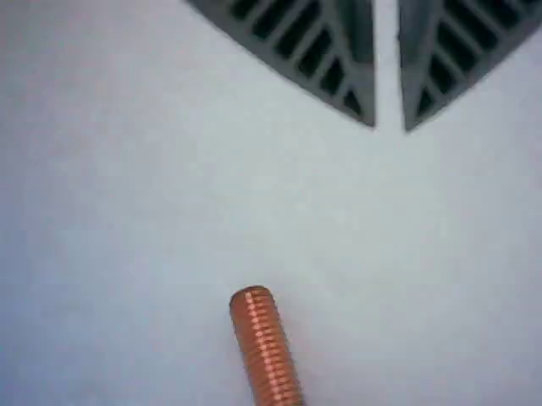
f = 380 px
Along the camera's viewing axis, the white mat at pixel (127, 170) is 19.3 cm out.
The distance between the lens and the copper threaded bolt at pixel (264, 348) is 17.9 cm.
As far as I can tell, the spot at (364, 217) is 20.8 cm from the camera.
From where the picture was taken, the spot at (167, 167) is about 19.4 cm away.
